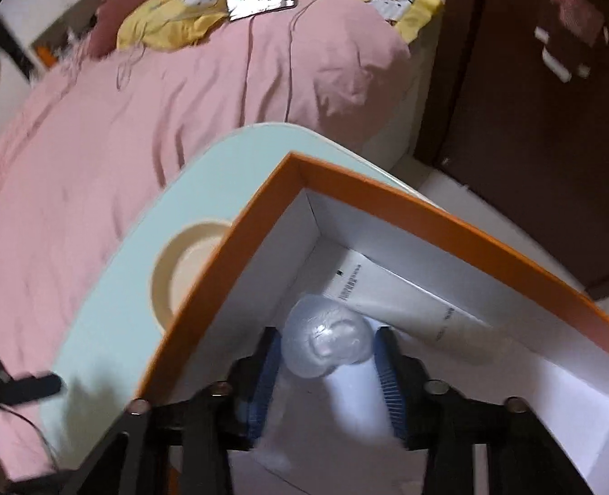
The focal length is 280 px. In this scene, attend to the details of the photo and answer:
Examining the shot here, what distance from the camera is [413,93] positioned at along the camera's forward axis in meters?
0.541

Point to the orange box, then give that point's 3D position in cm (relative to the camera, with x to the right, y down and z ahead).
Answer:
(417, 215), at (3.4, -1.0, 8.0)

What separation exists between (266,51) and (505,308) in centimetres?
45.2

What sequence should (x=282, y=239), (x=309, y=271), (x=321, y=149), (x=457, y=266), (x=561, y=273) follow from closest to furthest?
(x=457, y=266), (x=282, y=239), (x=309, y=271), (x=321, y=149), (x=561, y=273)

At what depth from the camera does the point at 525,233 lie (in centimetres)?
65.5

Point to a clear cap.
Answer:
[326,342]

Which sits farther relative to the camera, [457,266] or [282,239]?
[282,239]

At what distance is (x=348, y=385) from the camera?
0.116 metres

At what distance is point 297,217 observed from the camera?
0.369 feet

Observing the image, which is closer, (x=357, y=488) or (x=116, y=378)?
(x=357, y=488)

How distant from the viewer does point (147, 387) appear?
76 millimetres

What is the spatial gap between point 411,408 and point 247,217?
0.249 feet

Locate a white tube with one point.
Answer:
[399,297]

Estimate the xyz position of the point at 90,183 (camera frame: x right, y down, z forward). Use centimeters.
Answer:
(-36.3, -11.3, 36.2)

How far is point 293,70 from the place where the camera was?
337 mm

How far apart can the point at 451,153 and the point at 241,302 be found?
78.3 cm

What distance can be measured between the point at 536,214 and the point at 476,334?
28.83 inches

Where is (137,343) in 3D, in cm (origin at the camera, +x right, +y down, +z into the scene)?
(-10.7, 5.8, 14.7)

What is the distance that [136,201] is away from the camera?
30.8 centimetres

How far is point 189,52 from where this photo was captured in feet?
1.485
